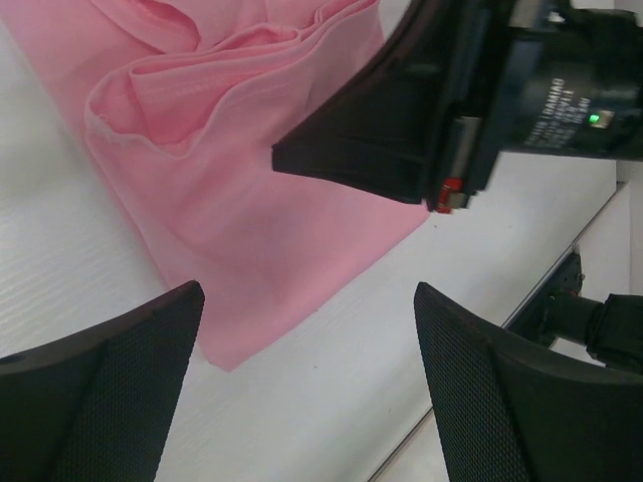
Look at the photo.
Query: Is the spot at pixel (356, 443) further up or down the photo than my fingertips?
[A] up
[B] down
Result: [B]
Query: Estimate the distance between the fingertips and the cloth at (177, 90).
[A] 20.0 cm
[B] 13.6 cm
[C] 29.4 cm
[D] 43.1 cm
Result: [B]
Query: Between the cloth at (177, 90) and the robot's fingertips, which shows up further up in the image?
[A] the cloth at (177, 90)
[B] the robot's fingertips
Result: [A]
